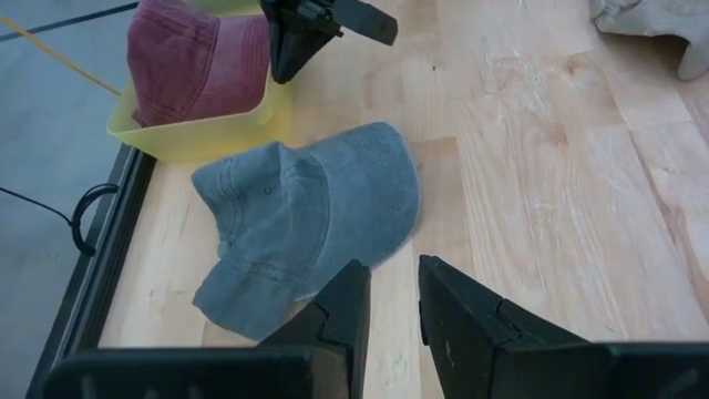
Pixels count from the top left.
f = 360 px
### Must the end effector translate rightward to align with the grey hat at [650, 18]? (Y/N)
Y.

### What's the remaining forward stroke to the grey hat at [650, 18]? Tell me briefly.
Still 24.0 cm.

### How far must I translate sideways so my jaws align with the yellow bin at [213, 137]? Tell me briefly.
Close to 15.9 cm left.

### Along the tool's pointing axis, how far past the tip is the yellow bin? Answer in a sentence.
That'd be 26.9 cm.

### Up or down in my own frame, to aim at the grey hat at [650, 18]? Tell me briefly.
Up, as the camera sees it.

